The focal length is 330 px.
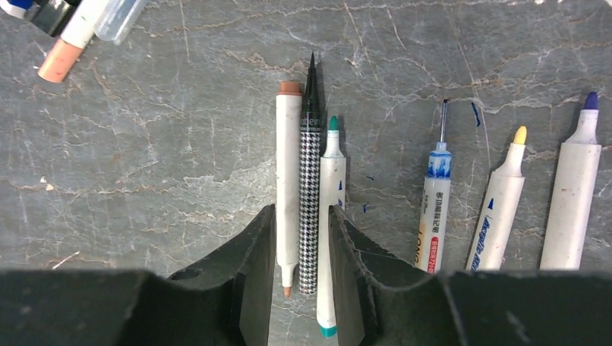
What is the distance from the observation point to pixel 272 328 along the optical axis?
188 millimetres

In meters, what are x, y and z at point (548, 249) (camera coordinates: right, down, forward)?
(0.103, 0.033, 0.138)

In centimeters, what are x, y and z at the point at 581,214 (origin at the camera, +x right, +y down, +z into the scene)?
(10.9, 1.6, 12.8)

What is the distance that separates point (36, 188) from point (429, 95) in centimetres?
26.3

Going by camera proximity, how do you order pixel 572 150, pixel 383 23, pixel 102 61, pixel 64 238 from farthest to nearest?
pixel 64 238, pixel 102 61, pixel 383 23, pixel 572 150

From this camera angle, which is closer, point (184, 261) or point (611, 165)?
point (611, 165)

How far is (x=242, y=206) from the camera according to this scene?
0.184 m

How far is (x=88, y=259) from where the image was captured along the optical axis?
0.732 ft

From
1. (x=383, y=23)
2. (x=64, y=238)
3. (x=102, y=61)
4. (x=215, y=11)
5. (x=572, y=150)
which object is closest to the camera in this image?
(x=572, y=150)

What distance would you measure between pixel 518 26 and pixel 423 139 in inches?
2.34

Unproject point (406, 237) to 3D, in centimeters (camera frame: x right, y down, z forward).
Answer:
(4.9, 3.1, 16.0)

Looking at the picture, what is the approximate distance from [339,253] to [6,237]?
0.282 meters

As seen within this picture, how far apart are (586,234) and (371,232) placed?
0.296 ft

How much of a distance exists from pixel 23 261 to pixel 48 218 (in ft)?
0.154

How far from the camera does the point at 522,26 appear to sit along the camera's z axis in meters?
0.136

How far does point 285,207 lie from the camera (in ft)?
0.555

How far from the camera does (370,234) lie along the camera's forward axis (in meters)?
0.165

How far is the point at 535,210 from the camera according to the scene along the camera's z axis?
142 millimetres

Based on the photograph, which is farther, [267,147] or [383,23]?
[267,147]

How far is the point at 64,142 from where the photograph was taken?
21.6cm

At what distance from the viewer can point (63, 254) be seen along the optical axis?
230mm

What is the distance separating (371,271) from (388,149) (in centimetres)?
9.1

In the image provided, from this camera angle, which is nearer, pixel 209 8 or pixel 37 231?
pixel 209 8
